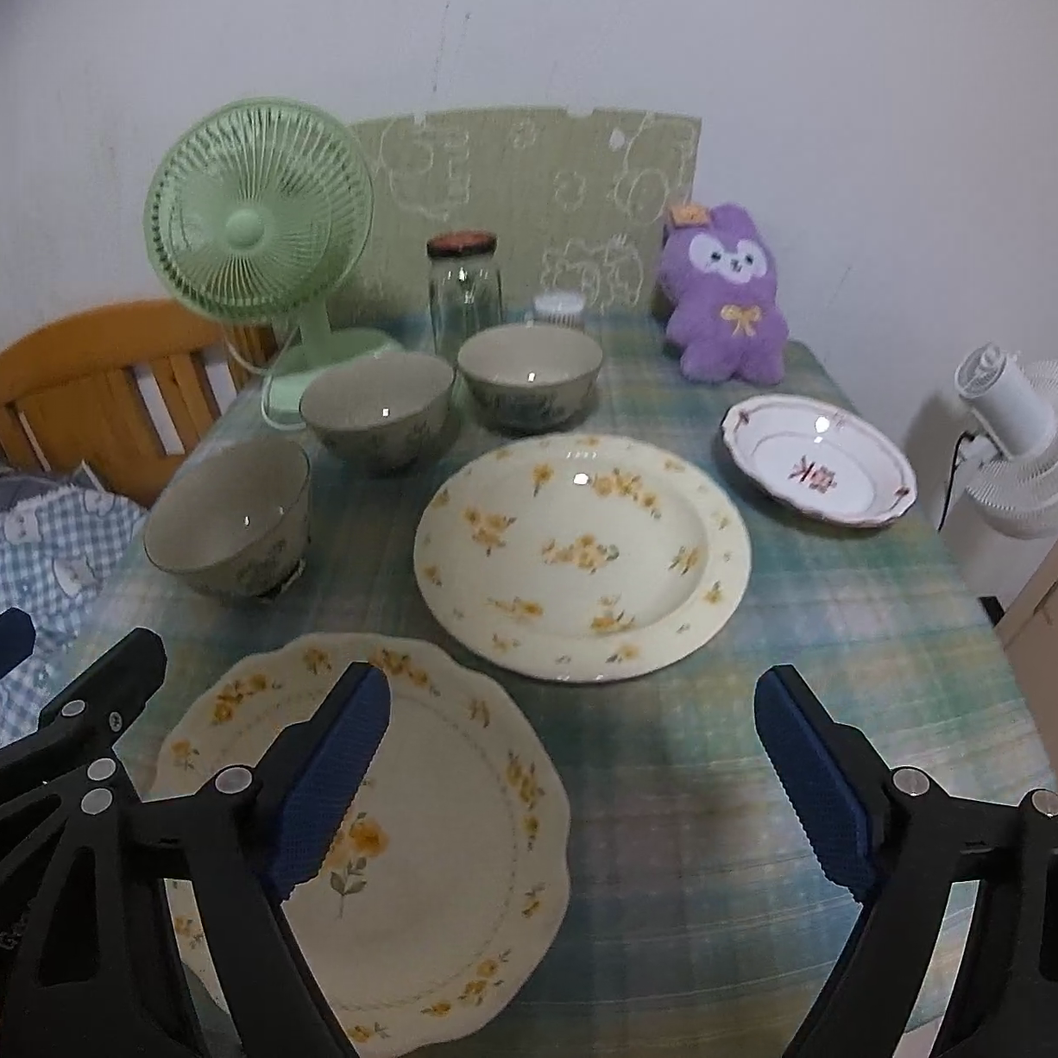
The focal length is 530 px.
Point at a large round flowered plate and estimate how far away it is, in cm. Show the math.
Position in the image: (572, 557)
Endpoints: (414, 558), (750, 558)
Apparent size = 750 − 414 = 336 px
Actual size ≈ 20.2 cm
Depth = focal length × actual size / apparent size = 530 × 20.2 / 336 = 31.9 cm
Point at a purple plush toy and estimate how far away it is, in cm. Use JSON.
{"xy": [715, 273], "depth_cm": 49.7}
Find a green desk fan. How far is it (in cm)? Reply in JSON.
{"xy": [261, 203], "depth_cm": 31.0}
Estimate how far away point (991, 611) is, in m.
1.112
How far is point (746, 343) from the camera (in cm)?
50.6
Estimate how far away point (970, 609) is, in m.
0.318
